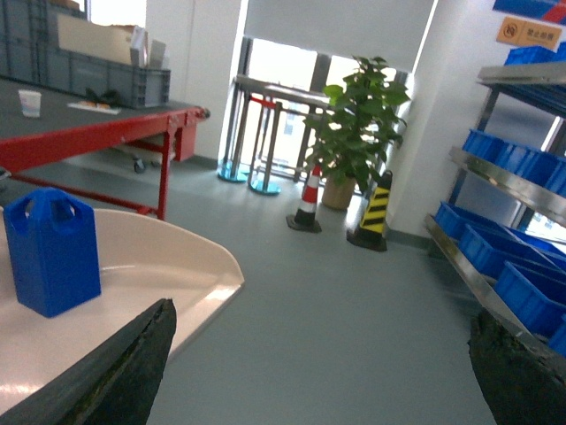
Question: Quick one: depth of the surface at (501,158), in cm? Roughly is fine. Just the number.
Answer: 204

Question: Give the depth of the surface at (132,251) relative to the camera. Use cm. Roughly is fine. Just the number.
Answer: 35

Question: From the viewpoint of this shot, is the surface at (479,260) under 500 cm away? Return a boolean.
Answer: true

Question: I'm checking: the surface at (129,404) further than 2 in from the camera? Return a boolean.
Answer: true

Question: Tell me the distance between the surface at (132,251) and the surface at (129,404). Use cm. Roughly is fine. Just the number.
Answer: 29

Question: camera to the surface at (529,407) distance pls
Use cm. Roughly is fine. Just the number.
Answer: 8

